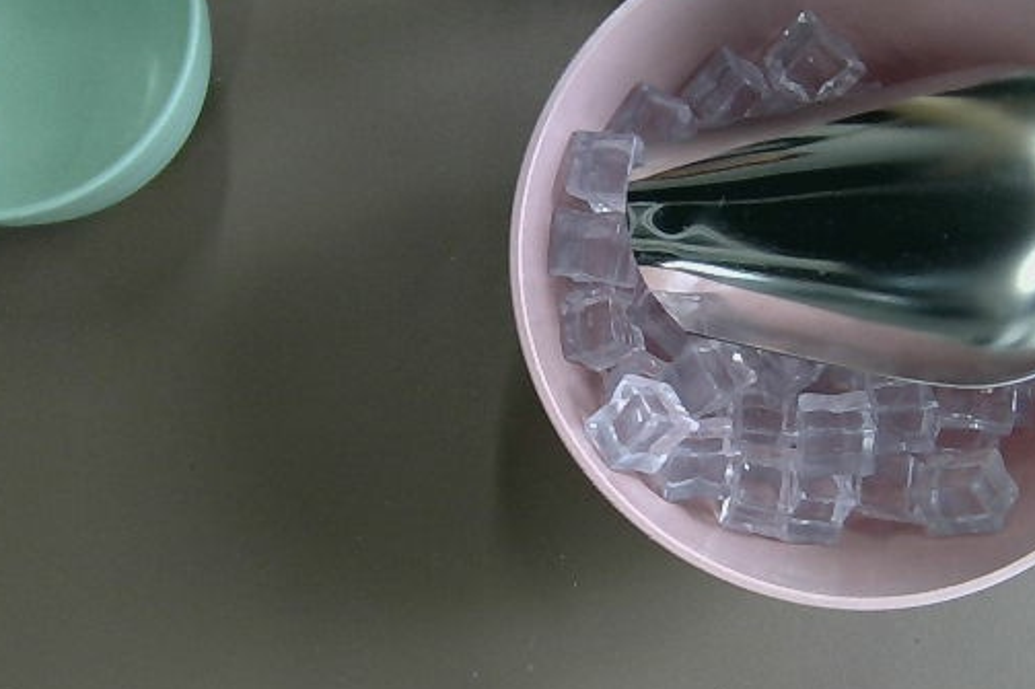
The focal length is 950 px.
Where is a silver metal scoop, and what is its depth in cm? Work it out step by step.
Position in the image: (945, 231)
Opposite edges: (933, 81), (994, 384)
Apparent span = √((994 − 933)² + (384 − 81)²) = 309 px
Actual span ≈ 8.8 cm
Distance = focal length × actual span / apparent span = 950 × 8.8 / 309 = 27.1 cm
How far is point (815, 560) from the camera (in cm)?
29.7
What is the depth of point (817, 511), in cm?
31.0
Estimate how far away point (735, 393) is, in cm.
30.1
